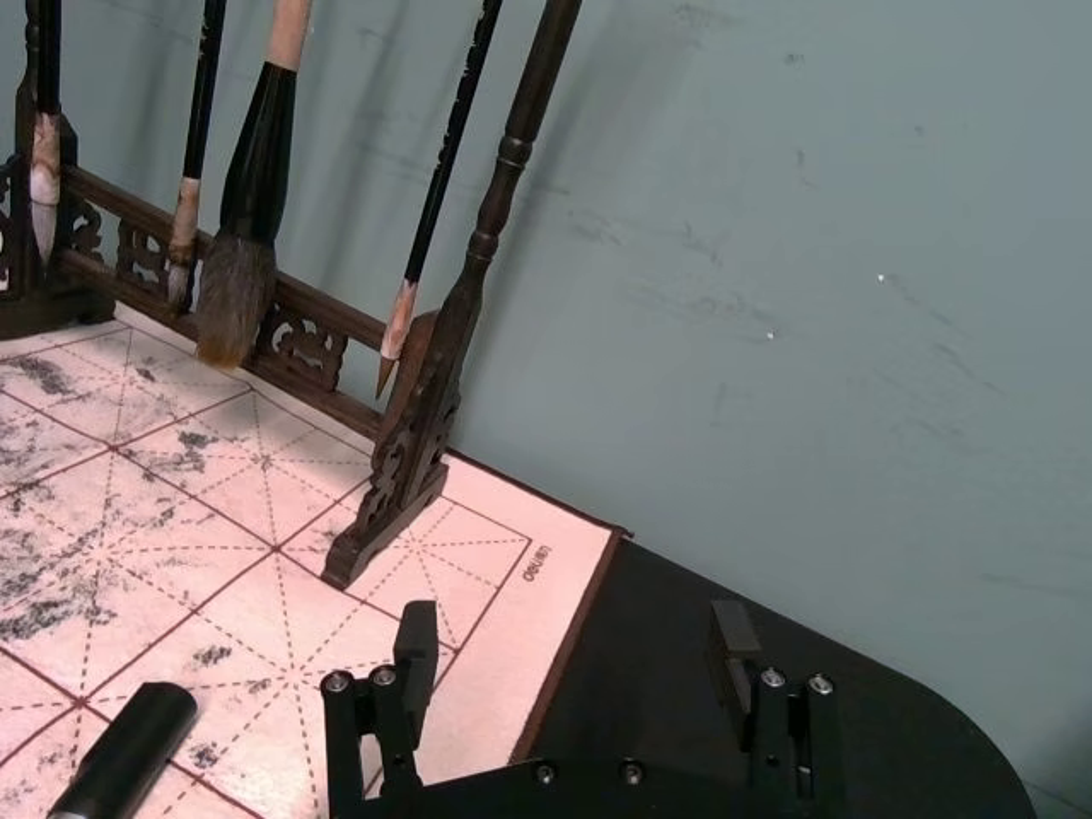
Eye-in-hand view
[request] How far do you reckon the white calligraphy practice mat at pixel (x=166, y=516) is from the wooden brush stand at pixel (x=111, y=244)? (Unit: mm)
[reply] Roughly 239 mm.
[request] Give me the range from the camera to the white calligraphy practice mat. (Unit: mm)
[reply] I'd estimate 310 mm.
